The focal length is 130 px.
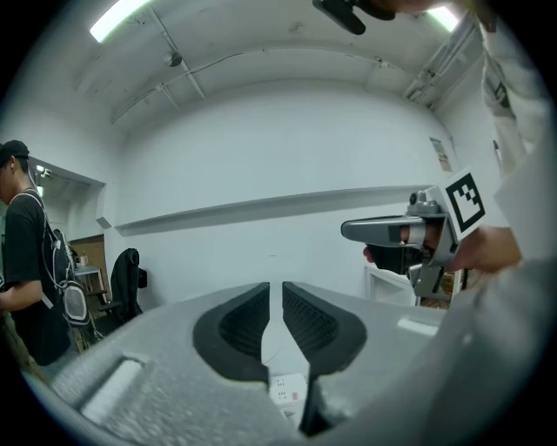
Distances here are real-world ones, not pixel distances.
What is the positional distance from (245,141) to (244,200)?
602 millimetres

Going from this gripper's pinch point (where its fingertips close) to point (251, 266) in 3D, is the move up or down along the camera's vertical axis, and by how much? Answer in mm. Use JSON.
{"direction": "down", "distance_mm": 374}

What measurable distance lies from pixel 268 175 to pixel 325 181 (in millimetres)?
486

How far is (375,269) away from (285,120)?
1.636m

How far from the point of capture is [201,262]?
48.48 inches

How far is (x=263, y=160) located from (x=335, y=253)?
42.10 inches

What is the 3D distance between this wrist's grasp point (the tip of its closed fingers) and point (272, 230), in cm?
109.2

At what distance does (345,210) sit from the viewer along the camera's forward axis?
1.164 m

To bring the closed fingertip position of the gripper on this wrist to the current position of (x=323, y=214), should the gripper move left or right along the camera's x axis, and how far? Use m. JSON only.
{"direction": "right", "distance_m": 0.412}

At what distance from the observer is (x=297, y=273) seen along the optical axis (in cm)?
115.1

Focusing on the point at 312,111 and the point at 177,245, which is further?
the point at 177,245

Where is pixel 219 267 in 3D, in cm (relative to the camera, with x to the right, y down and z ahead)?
(-58.4, 47.1, 121.2)

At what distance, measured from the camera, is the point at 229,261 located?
1.209 metres

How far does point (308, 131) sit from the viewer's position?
1.110 meters

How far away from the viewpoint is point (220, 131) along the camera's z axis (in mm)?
1172

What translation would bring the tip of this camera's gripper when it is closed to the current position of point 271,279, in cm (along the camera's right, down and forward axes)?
(-7.2, 49.2, 105.5)

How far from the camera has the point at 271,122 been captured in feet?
3.750

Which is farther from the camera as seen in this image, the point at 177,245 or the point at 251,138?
the point at 177,245

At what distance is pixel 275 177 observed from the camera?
108.5 cm

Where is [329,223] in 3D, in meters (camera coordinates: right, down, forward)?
(0.476, 0.023, 1.166)

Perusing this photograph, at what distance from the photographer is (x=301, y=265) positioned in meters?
1.155

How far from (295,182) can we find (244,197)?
0.452m

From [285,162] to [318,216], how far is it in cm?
57.0

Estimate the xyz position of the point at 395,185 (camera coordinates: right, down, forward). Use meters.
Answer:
(1.161, -0.355, 1.017)
